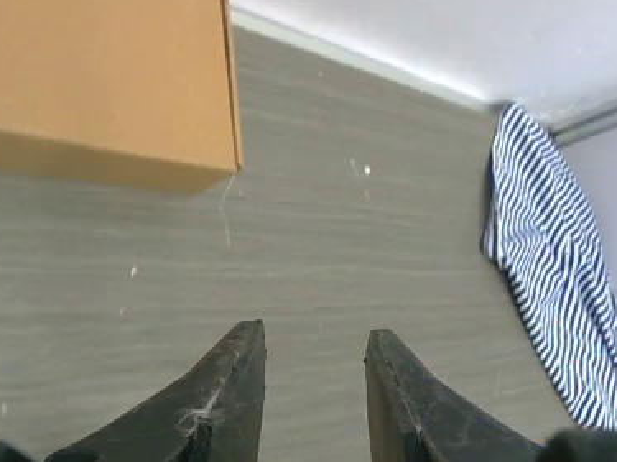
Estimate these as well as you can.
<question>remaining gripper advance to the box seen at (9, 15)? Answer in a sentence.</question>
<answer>Along the tool axis, the box seen at (9, 15) sits beyond the tool tip by 229 mm.</answer>
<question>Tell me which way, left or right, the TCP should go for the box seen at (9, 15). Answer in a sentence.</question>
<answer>To bring the tool in line with the box seen at (9, 15), nudge it left.</answer>
